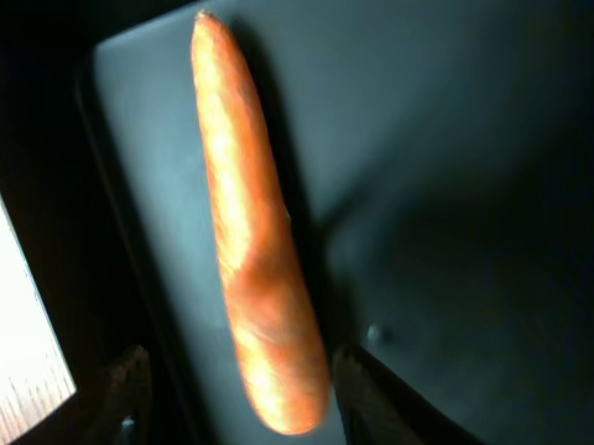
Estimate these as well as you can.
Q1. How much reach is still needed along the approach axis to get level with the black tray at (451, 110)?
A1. Approx. 5 cm.

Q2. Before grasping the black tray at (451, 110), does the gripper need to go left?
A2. No.

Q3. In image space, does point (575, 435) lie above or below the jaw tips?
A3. Below.

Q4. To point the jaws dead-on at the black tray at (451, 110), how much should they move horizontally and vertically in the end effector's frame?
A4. 6 cm right / 5 cm up.

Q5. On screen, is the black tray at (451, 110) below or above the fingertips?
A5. Above.

